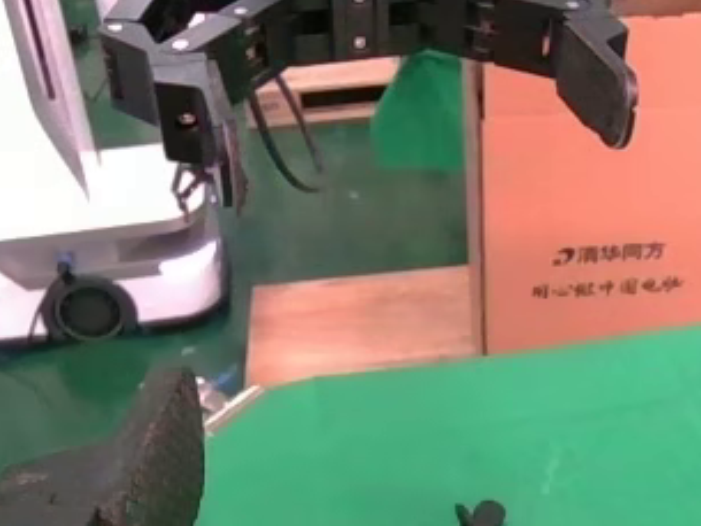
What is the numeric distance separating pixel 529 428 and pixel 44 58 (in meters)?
1.629

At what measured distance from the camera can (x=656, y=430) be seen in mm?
852

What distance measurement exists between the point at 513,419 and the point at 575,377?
0.088m

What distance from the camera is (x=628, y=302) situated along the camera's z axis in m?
1.657

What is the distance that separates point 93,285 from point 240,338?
335 millimetres

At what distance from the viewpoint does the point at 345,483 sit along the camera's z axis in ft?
2.740

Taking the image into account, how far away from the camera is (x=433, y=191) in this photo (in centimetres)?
278.6

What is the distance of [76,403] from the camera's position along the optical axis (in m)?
2.145

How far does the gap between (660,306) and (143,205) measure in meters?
1.170

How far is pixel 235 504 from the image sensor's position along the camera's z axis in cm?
82.5

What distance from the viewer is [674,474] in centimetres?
79.8

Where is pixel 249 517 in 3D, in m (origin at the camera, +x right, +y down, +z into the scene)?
(-0.080, 0.207, 0.808)

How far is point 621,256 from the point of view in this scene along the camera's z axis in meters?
1.612

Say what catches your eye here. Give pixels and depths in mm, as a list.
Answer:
- tall cardboard carton [607, 175]: 1539 mm

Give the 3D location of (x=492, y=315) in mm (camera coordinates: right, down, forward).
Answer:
(245, 91, 1687)
